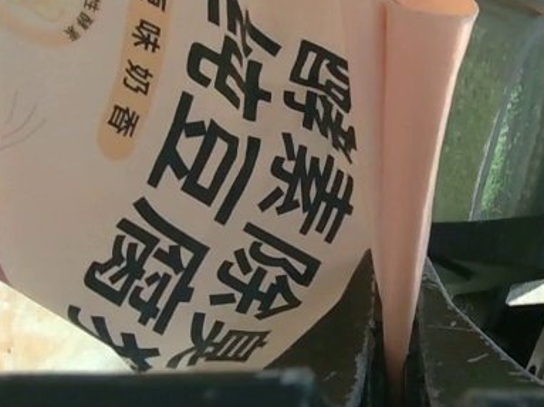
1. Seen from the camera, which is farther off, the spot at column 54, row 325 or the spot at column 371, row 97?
the spot at column 54, row 325
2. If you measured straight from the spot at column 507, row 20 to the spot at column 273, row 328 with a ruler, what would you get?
Estimated: 10.4 in.
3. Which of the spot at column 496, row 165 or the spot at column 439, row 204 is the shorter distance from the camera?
The spot at column 439, row 204, by the look of it.
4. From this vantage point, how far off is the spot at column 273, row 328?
I'd estimate 7.0 in.
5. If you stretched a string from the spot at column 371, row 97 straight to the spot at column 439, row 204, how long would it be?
I'd say 11.5 in.
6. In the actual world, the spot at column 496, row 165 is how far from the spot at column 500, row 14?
That's roughly 10.3 in.
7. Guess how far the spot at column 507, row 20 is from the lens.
Roughly 13.7 in from the viewpoint.
